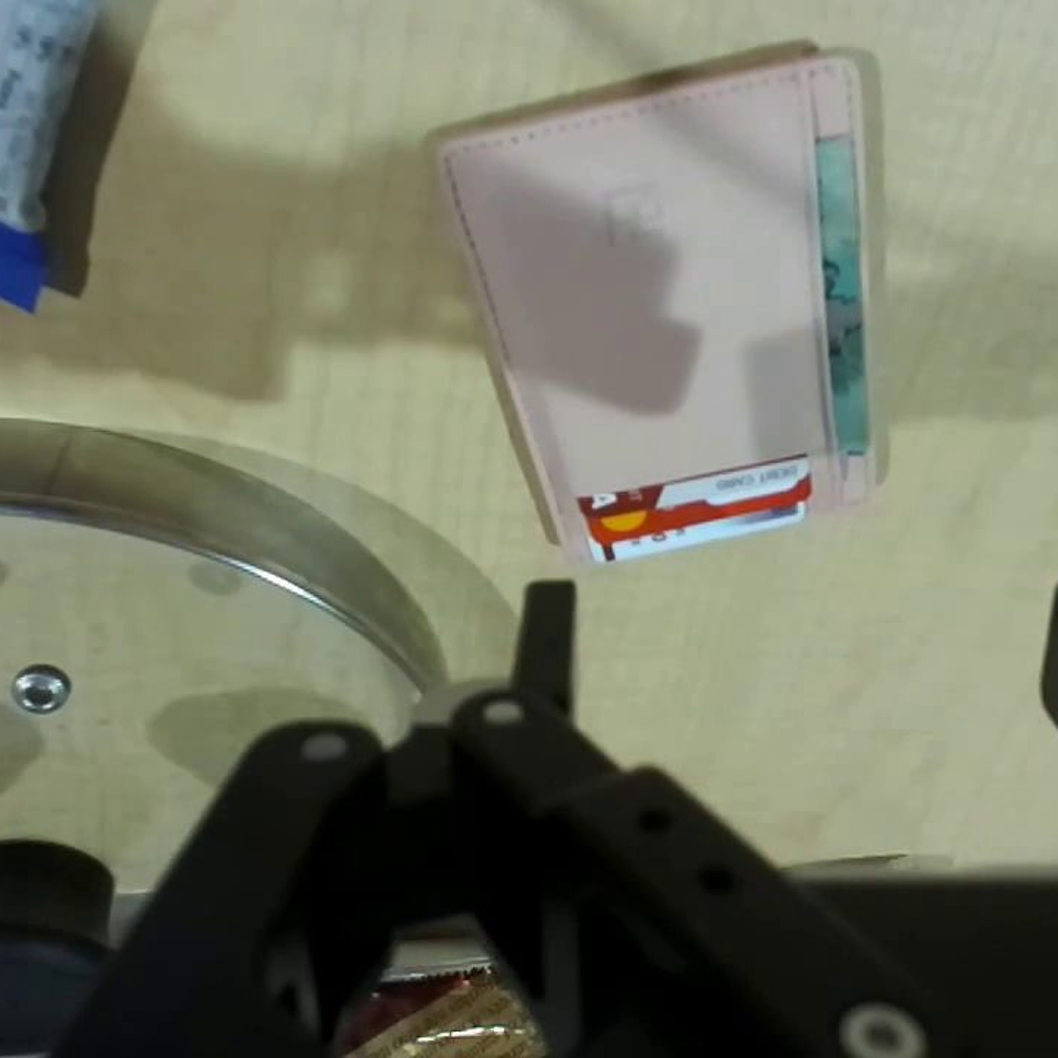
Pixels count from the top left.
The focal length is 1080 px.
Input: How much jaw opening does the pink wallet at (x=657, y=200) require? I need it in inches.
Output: 3.3 inches
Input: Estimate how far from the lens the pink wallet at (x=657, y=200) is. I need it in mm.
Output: 217 millimeters
